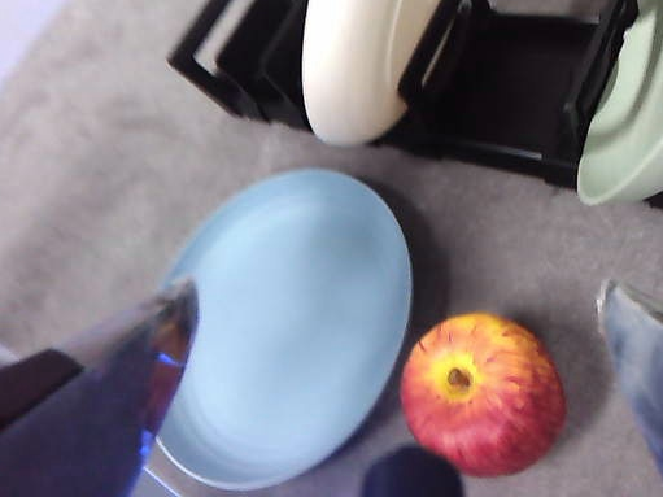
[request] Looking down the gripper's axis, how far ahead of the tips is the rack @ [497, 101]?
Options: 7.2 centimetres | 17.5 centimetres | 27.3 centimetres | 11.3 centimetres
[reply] 27.3 centimetres
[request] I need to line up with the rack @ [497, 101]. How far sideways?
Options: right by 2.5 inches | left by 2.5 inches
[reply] right by 2.5 inches
